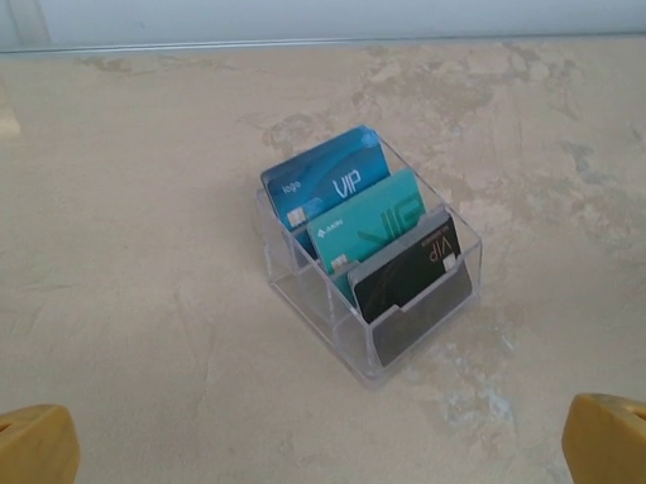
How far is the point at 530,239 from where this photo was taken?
1.233 feet

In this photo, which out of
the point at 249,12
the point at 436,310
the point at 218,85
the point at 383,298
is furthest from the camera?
the point at 249,12

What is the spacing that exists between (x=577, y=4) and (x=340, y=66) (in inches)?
16.10

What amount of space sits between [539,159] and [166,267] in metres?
0.33

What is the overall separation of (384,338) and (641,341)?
0.19 m

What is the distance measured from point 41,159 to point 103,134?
5.2 cm

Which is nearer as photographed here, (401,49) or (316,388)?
(316,388)

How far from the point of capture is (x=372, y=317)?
27.2cm

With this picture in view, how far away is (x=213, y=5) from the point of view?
0.56m

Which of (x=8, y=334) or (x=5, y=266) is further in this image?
(x=5, y=266)

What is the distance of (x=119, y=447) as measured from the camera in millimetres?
245

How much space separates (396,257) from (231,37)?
1.427 feet

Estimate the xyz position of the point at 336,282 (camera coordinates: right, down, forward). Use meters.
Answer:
(0.007, 0.022, 0.268)

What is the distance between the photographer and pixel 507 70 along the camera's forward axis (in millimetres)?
542

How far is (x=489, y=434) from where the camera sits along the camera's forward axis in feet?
0.90

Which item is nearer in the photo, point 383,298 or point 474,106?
point 383,298

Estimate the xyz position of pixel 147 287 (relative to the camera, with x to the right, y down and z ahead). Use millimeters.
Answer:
(-111, 29, 308)

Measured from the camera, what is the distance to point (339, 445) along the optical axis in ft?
0.85

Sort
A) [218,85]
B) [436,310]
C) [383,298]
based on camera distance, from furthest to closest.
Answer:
[218,85] > [436,310] > [383,298]

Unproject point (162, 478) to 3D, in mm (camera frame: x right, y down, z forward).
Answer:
(-79, 116, 239)

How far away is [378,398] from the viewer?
0.917 feet

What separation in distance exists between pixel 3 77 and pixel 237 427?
0.39 meters

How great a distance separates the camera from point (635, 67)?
58.0 cm
